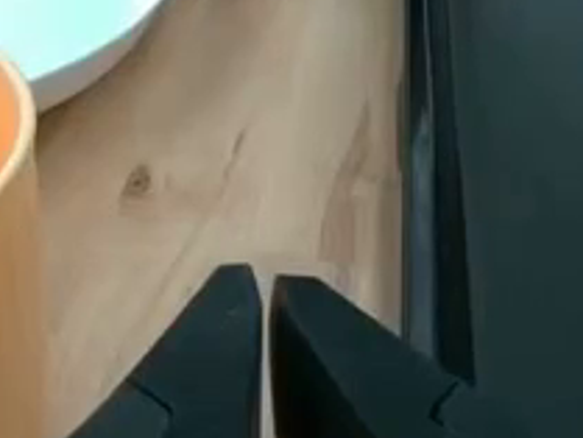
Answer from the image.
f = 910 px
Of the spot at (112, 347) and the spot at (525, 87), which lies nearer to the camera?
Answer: the spot at (112, 347)
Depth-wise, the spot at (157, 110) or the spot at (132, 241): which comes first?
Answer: the spot at (132, 241)
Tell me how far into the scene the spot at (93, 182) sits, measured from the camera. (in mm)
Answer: 255 millimetres
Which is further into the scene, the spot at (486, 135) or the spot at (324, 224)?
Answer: the spot at (486, 135)
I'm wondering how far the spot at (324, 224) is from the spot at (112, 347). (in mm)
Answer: 70 millimetres
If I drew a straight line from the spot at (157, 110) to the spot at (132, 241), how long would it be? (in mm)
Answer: 62 millimetres
